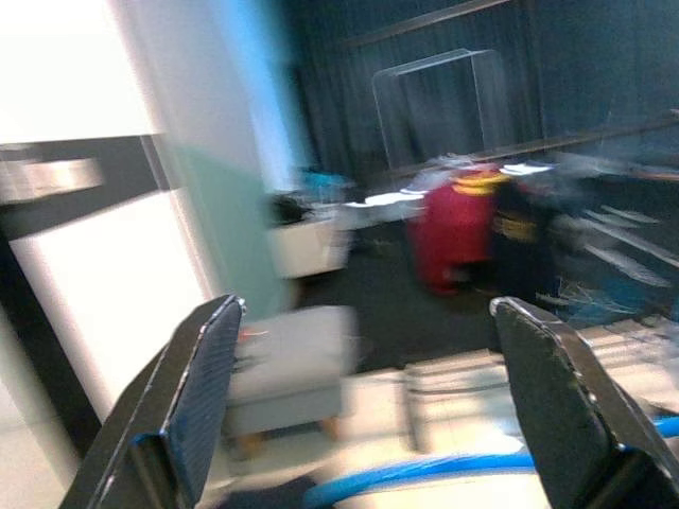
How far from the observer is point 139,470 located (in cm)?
6.5

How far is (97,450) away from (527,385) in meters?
0.08

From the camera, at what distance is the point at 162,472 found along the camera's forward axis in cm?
6.8

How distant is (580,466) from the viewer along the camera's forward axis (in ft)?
0.23

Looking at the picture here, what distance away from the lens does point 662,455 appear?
6.3cm

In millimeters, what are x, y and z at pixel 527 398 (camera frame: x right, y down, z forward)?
(39, 31, 90)

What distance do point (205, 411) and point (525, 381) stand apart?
6.6 centimetres

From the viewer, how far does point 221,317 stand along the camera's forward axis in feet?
0.32

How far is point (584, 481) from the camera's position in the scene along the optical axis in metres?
0.07

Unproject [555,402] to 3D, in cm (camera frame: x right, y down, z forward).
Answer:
(4.0, 2.8, 8.0)

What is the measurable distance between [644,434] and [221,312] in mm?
82

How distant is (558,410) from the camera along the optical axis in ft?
0.26

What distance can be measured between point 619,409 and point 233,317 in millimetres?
80

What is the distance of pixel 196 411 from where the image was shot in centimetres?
7.6

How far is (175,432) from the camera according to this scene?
0.227ft

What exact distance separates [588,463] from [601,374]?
15 millimetres

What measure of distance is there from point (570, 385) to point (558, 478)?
1.7 cm

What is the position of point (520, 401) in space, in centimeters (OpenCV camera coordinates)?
(3.9, 3.3, 9.4)
